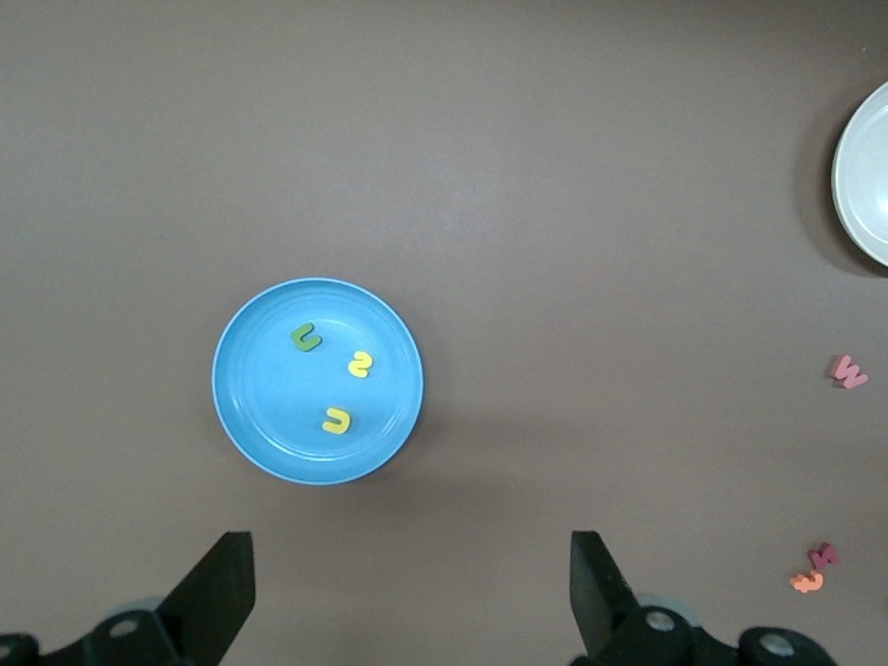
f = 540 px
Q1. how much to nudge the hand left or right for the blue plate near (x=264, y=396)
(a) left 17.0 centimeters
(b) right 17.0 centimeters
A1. a

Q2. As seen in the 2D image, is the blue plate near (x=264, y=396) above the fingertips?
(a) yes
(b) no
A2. a

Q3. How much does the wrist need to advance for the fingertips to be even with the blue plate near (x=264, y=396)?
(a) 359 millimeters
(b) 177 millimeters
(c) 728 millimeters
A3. a

